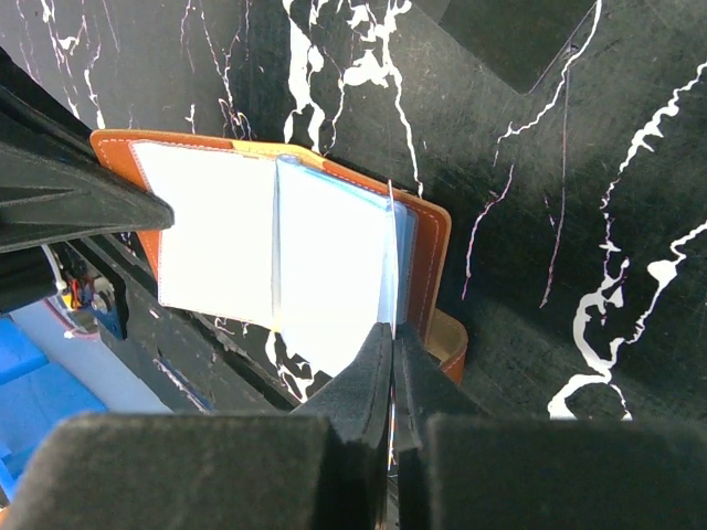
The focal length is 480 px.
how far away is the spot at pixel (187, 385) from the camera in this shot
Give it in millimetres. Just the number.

391

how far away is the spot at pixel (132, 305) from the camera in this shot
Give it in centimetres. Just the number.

40.9

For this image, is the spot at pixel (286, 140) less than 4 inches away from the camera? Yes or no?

no

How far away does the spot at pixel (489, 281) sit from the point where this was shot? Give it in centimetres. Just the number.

16.3

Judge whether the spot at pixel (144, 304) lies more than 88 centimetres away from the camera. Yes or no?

no

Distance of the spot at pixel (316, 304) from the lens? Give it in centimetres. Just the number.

21.8

